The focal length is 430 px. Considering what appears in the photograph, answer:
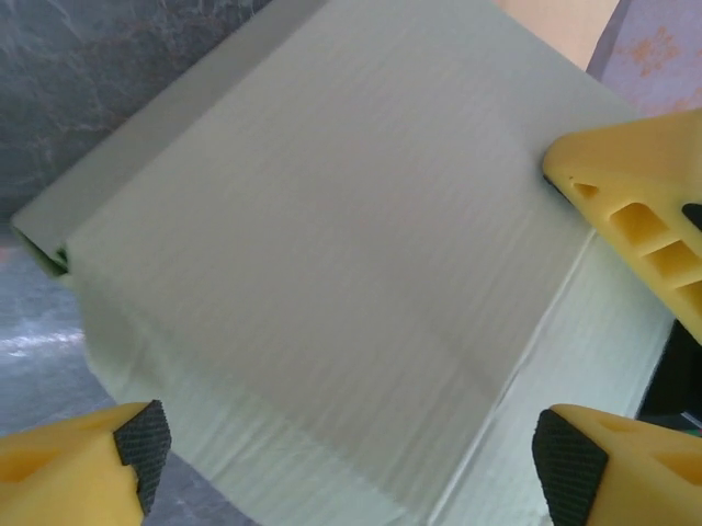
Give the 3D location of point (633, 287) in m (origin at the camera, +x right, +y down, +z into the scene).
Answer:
(0.081, 0.007, 0.120)

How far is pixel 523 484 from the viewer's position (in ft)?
0.34

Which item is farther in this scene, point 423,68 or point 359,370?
point 423,68

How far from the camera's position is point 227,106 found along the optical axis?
0.358 feet

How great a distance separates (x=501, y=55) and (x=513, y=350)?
0.09m

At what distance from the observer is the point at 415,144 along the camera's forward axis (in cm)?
11.7

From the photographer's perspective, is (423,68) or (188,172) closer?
(188,172)

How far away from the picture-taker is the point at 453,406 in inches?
3.87

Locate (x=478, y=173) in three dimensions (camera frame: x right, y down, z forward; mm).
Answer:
(37, -25, 119)

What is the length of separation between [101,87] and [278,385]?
102 mm

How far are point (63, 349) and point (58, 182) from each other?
0.06m

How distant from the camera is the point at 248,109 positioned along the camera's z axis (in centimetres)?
11.0

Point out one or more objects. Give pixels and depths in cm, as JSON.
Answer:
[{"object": "box", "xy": [318, 252], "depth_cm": 10.3}]

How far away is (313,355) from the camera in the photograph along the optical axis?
9.6 centimetres

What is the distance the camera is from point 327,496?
0.10m

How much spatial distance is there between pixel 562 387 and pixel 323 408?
0.06m

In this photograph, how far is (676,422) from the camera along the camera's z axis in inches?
5.08
